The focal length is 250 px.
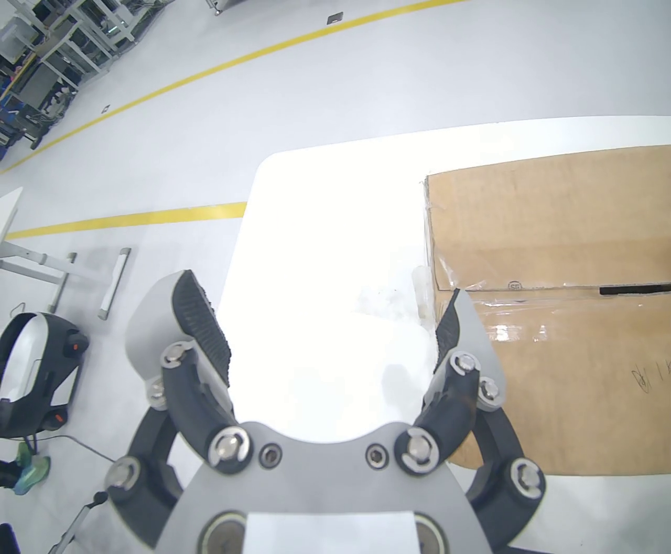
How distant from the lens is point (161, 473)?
0.227 feet

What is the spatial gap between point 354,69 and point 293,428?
1846 mm

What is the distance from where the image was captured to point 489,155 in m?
0.391

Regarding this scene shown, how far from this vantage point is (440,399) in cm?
7.5

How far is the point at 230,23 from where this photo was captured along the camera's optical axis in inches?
85.83

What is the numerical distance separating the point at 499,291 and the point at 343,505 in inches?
7.55

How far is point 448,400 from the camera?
0.240 feet

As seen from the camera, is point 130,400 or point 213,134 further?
point 213,134

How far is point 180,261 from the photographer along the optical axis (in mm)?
1395

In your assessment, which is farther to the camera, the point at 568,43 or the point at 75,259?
the point at 75,259

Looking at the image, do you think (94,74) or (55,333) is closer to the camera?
(55,333)

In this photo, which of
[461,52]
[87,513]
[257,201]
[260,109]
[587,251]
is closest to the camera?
[587,251]

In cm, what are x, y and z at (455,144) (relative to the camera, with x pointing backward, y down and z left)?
(-41.7, -22.9, -21.9)

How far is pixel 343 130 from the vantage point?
4.340 ft

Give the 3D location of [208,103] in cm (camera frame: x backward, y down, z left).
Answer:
(-183.4, -132.8, 89.7)

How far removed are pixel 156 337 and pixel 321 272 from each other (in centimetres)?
34.8

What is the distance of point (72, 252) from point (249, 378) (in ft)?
7.718

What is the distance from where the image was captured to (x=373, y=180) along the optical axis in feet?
1.483

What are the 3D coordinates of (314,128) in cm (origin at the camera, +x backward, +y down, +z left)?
(-139.3, -84.5, 6.9)

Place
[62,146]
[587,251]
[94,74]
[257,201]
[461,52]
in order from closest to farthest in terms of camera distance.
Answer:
[587,251] < [257,201] < [461,52] < [62,146] < [94,74]

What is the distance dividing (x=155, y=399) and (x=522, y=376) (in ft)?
0.701

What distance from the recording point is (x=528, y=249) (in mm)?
192

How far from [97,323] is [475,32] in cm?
278.0
